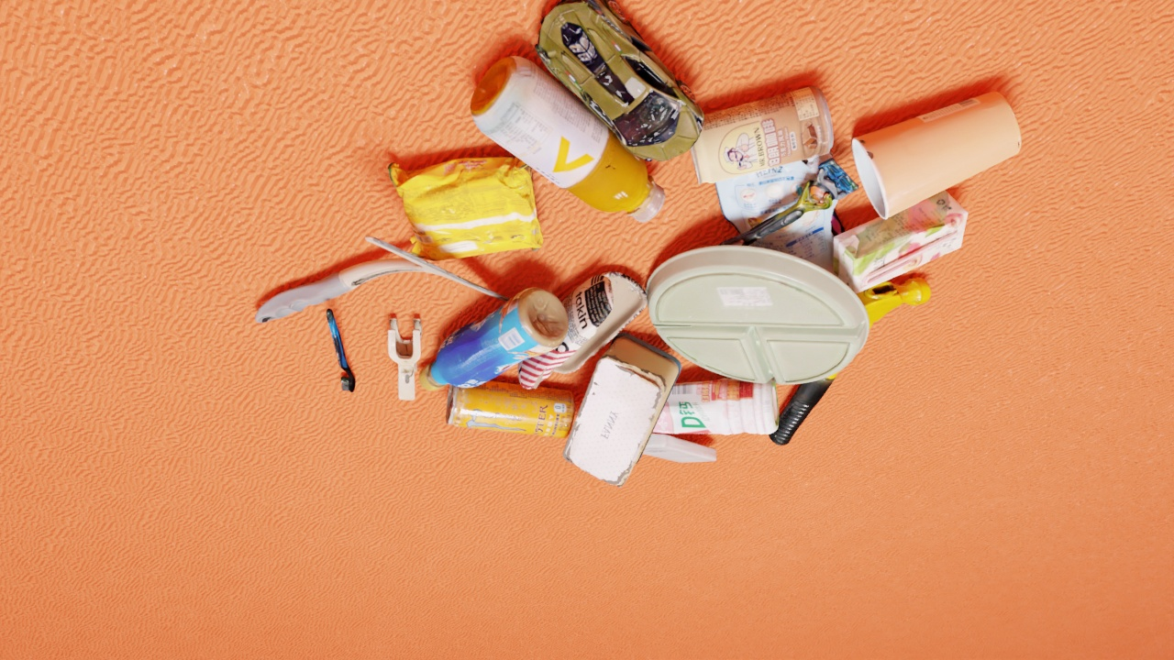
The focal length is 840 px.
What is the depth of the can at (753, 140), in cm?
71.8
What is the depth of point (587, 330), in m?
0.854
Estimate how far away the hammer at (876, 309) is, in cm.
98.8
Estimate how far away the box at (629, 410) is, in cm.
95.9
